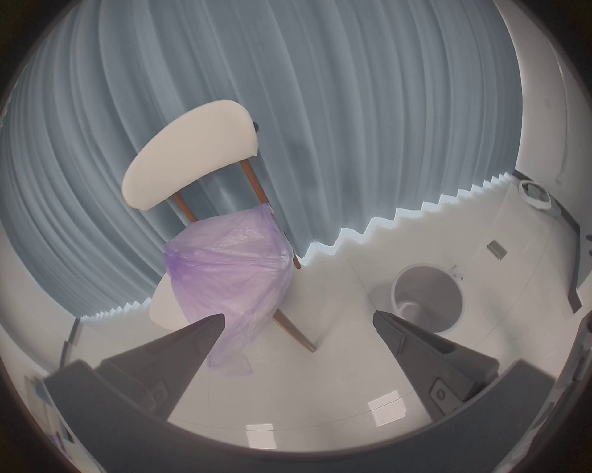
Depth-wise, of point (x=341, y=201) and point (x=276, y=252), the nearer is point (x=276, y=252).
Point (x=186, y=217) sits deeper in the scene than point (x=306, y=126), by 8 cm.
Point (x=408, y=231) sits deeper in the scene than point (x=244, y=95), by 41 cm.
From the lens, point (x=389, y=190) is about 76 cm away.
